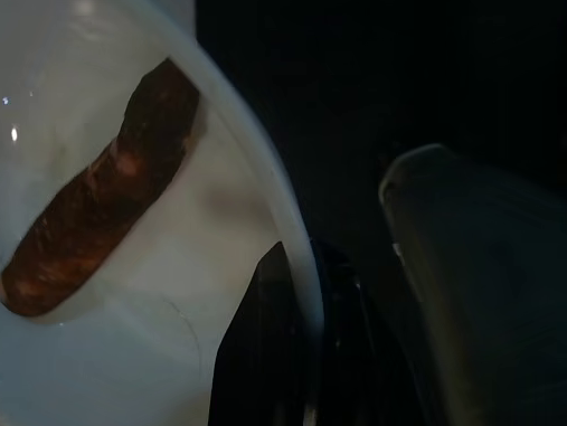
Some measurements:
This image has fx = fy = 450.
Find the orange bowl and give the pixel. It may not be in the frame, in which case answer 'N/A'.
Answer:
N/A
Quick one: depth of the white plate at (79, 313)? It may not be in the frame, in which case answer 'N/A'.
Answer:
Measured from the camera, the white plate at (79, 313) is 15.3cm away.
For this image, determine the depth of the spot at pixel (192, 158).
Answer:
The spot at pixel (192, 158) sits 12.0cm from the camera.
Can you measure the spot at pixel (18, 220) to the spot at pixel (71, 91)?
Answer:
A straight line from the spot at pixel (18, 220) to the spot at pixel (71, 91) would be 5.1cm long.
